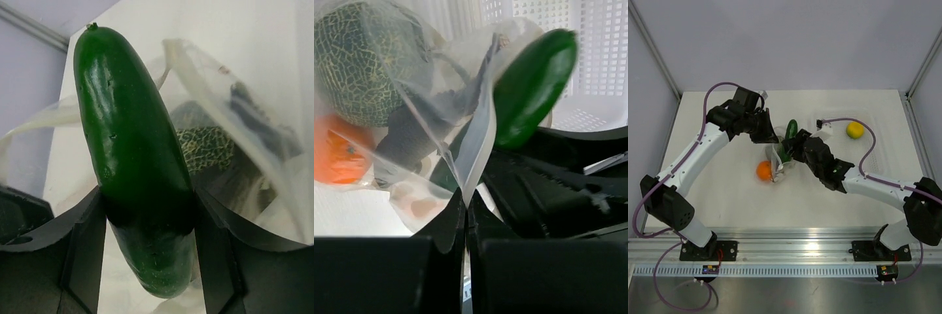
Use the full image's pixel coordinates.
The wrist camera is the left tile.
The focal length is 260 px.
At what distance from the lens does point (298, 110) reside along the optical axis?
0.28m

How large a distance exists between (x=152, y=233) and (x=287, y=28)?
31.3 centimetres

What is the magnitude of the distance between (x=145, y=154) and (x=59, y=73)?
0.74 m

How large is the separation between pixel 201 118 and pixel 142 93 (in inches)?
6.12

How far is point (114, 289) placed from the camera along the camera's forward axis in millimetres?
406

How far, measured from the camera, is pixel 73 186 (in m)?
0.55

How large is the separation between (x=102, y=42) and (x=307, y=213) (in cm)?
25.2

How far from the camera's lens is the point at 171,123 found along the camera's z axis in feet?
0.39

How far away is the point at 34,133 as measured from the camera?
0.69 meters

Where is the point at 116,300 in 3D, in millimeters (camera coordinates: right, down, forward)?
(-65, 226, 398)

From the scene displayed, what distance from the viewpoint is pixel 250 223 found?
0.09 meters

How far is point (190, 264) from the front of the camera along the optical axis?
0.15 meters

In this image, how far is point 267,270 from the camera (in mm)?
56

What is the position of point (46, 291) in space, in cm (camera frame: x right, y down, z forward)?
(-2.9, 3.5, 6.4)

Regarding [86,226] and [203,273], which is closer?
[86,226]

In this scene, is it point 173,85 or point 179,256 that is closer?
point 179,256

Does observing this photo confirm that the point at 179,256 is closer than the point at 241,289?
No
